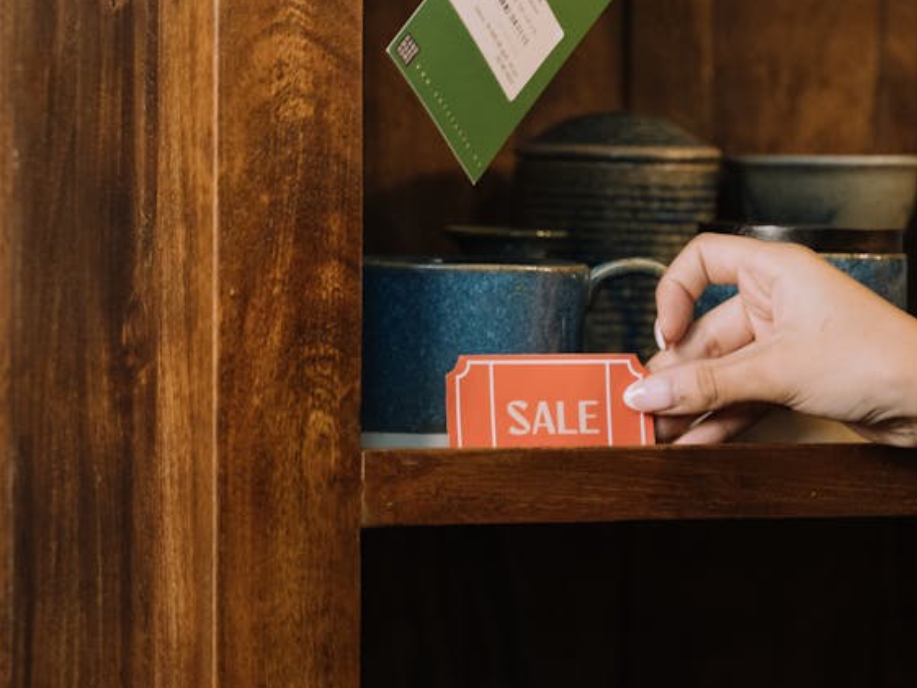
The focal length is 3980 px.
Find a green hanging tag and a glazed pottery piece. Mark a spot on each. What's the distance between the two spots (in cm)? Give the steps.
Green hanging tag: pixel (499, 23), depth ≈ 153.8 cm
Glazed pottery piece: pixel (466, 324), depth ≈ 154.2 cm
Offset across the image ≈ 11.7 cm
Depth offset = 154.2 - 153.8 = 0.4 cm
Straight-line distance = √(offset across the image² + depth offset²) = √(11.7² + 0.4²) = 11.7 cm
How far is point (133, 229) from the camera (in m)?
1.510
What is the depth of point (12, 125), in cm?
162.9
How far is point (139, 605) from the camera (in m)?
1.503
